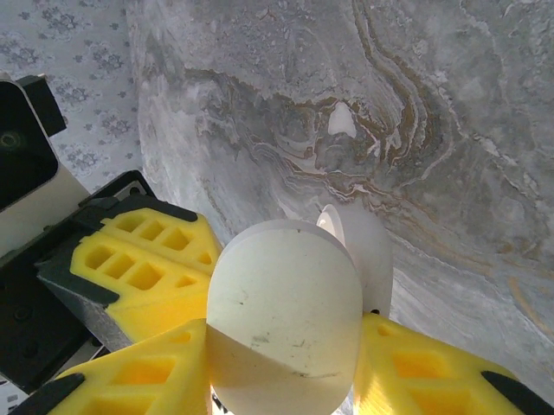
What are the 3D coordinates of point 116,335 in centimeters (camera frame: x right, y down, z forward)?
(-5.5, 4.4, 11.5)

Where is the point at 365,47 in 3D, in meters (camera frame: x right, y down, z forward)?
(0.041, -0.076, 0.159)

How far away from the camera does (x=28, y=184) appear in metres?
0.131

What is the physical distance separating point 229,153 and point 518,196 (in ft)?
0.758

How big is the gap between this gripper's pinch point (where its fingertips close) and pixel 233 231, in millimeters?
234

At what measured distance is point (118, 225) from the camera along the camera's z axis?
0.133 m

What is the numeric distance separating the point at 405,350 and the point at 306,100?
0.528 ft

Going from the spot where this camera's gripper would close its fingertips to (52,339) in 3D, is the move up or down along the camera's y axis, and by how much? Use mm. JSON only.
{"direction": "down", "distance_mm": 19}

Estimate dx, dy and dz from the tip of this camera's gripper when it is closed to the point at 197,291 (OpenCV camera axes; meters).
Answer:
(-0.026, -0.009, 0.014)

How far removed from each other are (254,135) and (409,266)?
15.5 cm

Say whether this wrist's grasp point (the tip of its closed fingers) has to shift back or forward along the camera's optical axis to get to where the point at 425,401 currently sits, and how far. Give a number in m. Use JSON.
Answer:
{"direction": "back", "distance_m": 0.036}

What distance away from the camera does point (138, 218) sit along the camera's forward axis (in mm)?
136

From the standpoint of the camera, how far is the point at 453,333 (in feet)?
0.471

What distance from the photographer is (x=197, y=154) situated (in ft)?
1.225

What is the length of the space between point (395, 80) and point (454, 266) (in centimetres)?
8.4

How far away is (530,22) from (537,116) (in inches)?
1.13

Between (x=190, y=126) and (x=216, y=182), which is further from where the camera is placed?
(x=190, y=126)

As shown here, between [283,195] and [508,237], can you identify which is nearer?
[508,237]

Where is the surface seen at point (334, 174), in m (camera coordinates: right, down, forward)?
(0.032, -0.019, 0.191)

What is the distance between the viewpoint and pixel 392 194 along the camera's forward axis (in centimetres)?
15.9

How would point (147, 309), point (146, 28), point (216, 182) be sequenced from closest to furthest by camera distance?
point (147, 309) < point (216, 182) < point (146, 28)

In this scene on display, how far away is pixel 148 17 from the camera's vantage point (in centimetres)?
45.0

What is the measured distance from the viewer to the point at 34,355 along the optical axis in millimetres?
132

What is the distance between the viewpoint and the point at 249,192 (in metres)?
0.283

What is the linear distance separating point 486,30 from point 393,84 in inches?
1.60

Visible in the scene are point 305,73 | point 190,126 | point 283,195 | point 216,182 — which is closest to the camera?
point 305,73

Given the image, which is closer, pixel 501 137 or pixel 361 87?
pixel 501 137
